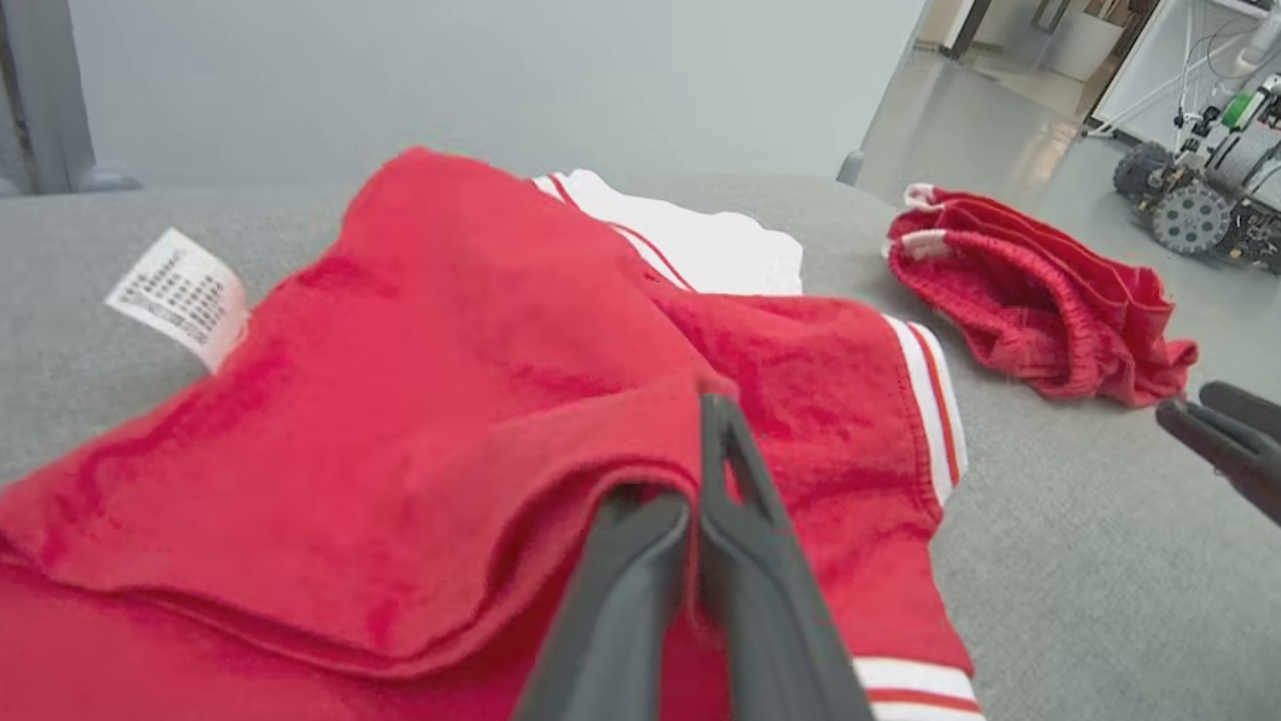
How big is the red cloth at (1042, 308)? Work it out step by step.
True size ≈ 16.8 cm
Endpoints: (889, 240), (1186, 372)
Apparent size = √((1186 - 889)² + (372 - 240)²) = 325 px
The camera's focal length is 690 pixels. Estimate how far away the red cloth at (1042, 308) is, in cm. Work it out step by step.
Distance = focal length × true size / apparent size = 690 × 16.8 / 325 = 35.7 cm
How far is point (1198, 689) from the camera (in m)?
0.235
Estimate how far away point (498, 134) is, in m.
0.675
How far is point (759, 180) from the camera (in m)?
0.528
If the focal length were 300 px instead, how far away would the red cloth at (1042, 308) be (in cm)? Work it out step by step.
Distance = focal length × true size / apparent size = 300 × 16.8 / 325 = 15.5 cm
